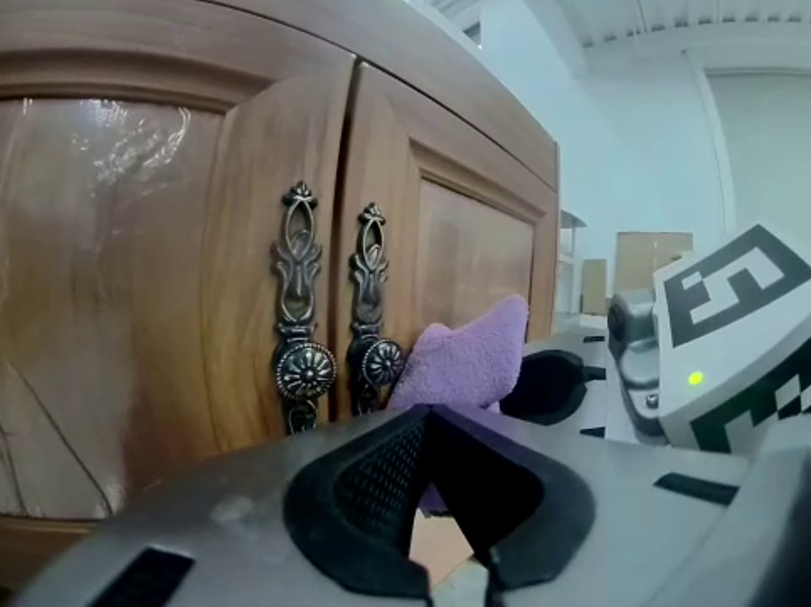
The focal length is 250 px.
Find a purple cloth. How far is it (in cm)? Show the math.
Location: (470, 364)
Edges: (412, 350), (521, 352)
Span in the image = √((521 - 412)² + (352 - 350)²) = 109 px
Actual span ≈ 5.6 cm
Distance from the camera = focal length · actual span / span in the image = 250 · 5.6 / 109 = 12.8 cm
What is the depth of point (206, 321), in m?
0.08
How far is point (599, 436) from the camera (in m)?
0.08
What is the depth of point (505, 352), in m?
0.12
